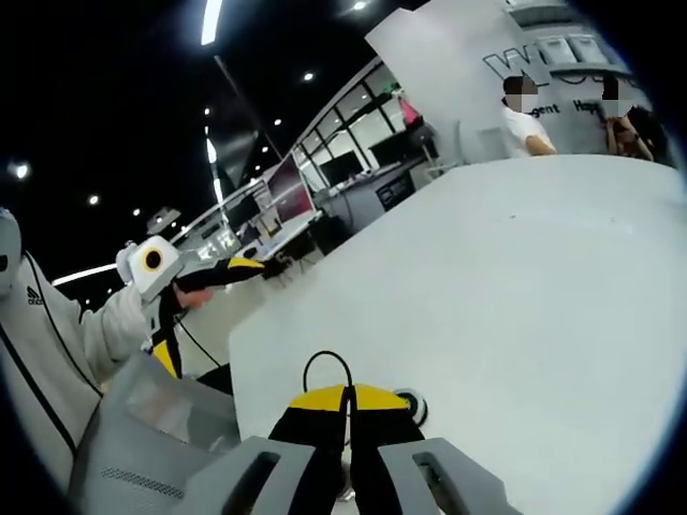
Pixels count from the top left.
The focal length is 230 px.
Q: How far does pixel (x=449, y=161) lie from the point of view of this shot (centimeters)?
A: It's 198.7 cm away.
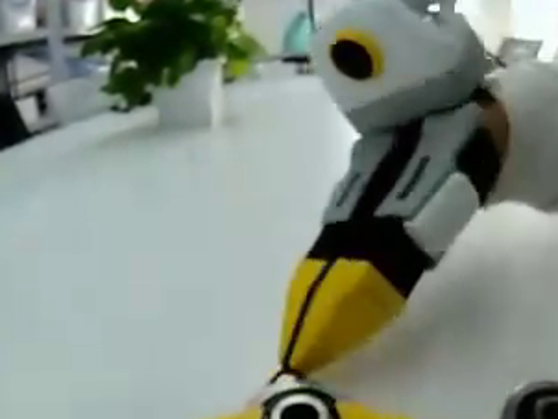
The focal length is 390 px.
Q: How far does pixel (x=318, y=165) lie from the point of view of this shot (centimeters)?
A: It's 43.6 cm away.
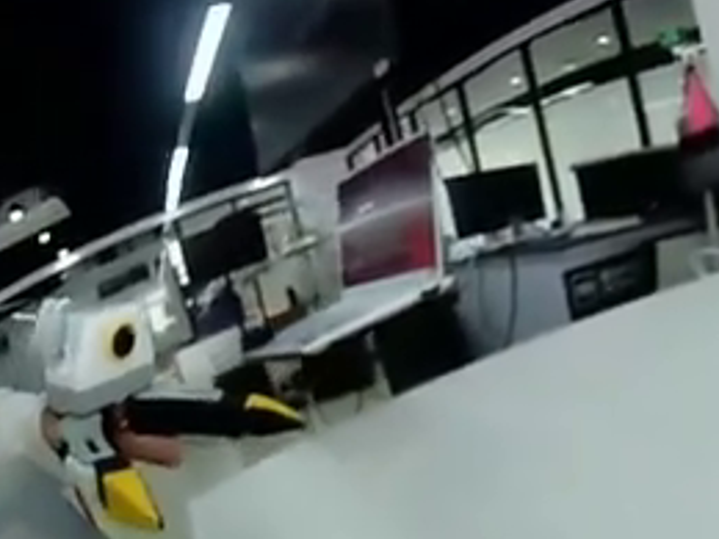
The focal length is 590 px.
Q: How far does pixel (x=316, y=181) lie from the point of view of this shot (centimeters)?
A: It's 547.1 cm away.
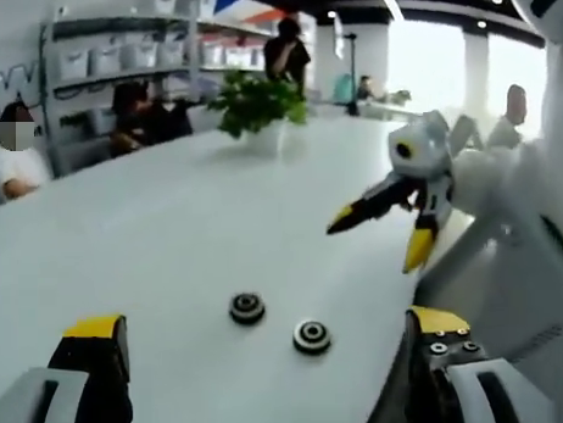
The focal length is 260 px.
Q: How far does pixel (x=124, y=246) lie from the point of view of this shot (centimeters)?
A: It's 42.1 cm away.
